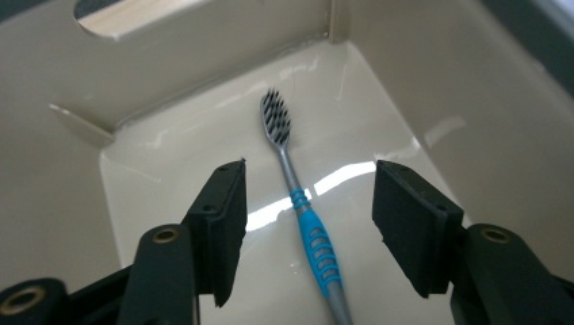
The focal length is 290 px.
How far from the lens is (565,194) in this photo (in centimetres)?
9.1

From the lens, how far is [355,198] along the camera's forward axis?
0.152 metres

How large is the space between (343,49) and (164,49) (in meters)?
0.102

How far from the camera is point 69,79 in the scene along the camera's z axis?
146mm

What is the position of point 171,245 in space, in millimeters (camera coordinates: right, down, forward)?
(-25, 18, 64)

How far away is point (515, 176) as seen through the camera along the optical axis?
10.7 centimetres

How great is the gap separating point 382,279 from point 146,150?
5.87 inches

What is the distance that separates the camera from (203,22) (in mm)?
149

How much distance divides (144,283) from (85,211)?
0.128m

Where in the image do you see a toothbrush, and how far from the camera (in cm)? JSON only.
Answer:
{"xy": [307, 226], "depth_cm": 13.6}

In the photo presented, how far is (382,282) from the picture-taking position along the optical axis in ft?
0.455

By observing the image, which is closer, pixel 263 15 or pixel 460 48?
pixel 460 48

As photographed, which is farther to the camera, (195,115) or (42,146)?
(195,115)

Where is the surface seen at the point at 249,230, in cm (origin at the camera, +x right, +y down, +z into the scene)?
(-1.9, 3.6, 15.4)

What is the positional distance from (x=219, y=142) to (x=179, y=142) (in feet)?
0.083

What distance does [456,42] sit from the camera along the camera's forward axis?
0.350 ft

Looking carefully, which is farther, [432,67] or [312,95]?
[312,95]

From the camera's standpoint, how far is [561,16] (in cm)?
7.5
